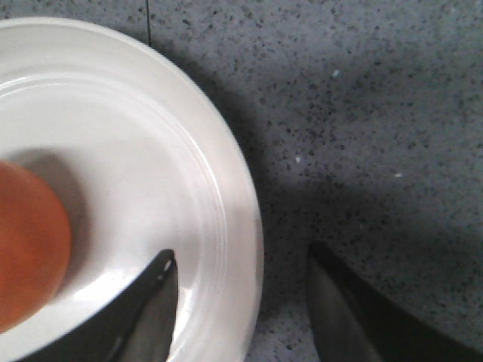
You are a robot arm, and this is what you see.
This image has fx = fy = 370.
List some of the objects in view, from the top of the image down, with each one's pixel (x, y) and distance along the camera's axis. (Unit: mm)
- white plate: [141, 163]; 186 mm
- orange round object: [35, 229]; 142 mm

